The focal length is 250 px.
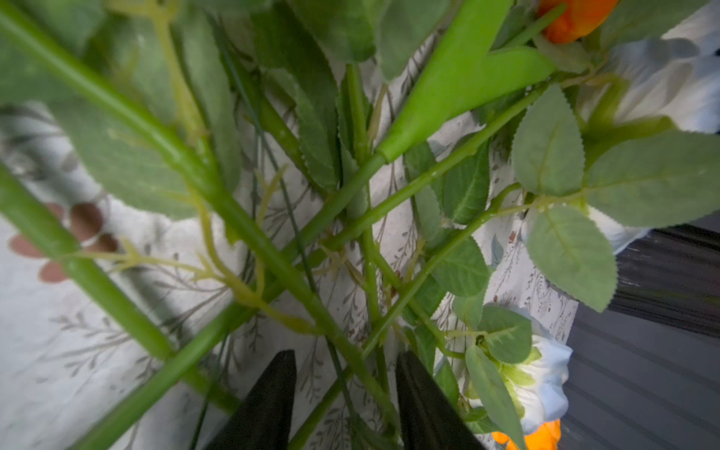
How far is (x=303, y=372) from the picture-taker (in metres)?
0.113

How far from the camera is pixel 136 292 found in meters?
0.071

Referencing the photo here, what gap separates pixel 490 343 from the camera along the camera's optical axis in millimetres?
178

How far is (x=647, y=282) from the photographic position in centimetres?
21.4

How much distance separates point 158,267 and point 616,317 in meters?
0.626

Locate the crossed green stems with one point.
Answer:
[273,268]

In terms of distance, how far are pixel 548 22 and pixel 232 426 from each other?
0.632ft

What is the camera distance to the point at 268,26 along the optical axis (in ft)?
0.208

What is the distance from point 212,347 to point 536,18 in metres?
0.196

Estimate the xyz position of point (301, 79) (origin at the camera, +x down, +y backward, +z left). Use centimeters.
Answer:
(-3.6, -6.9, 1.3)

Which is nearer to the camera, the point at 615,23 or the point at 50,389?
the point at 50,389

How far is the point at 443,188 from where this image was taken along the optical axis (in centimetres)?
12.9

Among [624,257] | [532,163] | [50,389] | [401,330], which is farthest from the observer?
[624,257]

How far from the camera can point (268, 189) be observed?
0.085 m

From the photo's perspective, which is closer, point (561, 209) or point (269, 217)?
point (269, 217)

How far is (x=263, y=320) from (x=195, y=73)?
0.077 metres

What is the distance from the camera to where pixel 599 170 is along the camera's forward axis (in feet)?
0.397

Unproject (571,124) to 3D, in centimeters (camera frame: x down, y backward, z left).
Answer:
(-4.2, -11.9, -10.6)
